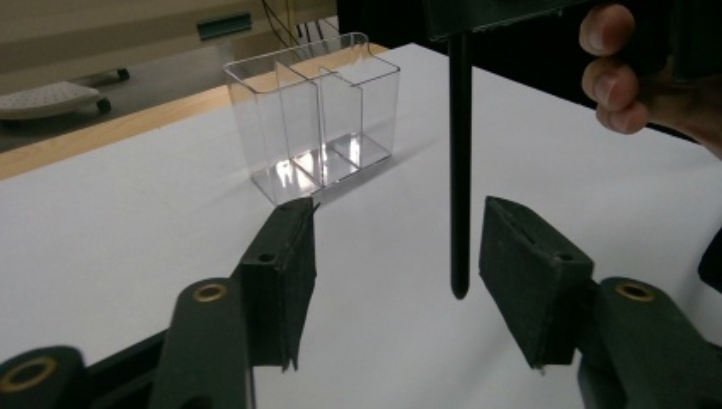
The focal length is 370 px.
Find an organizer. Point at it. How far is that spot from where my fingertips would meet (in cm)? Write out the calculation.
Where the fingertips would meet: at (395, 225), depth ≈ 11.2 cm
Organizer: at (314, 91), depth ≈ 25.4 cm
Ahead = object depth − fingertip depth = 25.4 − 11.2 = 14.2 cm
Right of the fingertips ≈ -4.2 cm
Down from the fingertips ≈ -8.4 cm
Distance = √(ahead² + right² + down²) = √(14.2² + (-4.2)² + (-8.4)²) = 17.0 cm
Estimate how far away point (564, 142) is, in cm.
37.9
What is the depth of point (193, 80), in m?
1.825
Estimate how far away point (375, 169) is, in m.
0.340
